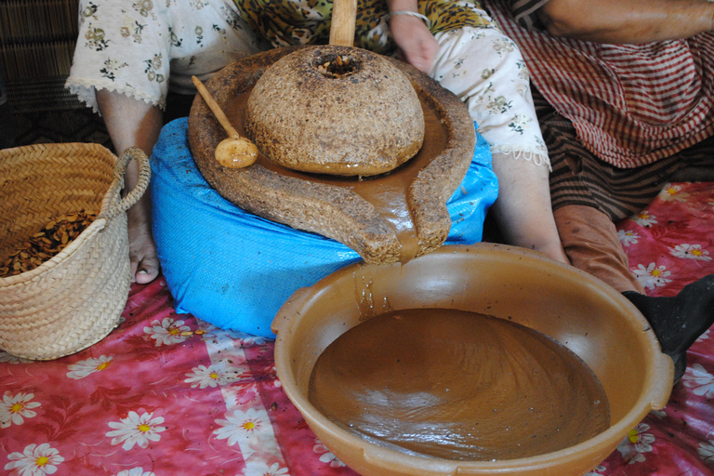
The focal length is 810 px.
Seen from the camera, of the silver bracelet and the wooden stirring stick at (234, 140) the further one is the silver bracelet.
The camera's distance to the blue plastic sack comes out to 111.2 cm.
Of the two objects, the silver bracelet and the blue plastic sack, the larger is the blue plastic sack.
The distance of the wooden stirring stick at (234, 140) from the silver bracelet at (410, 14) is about 41.9 cm.
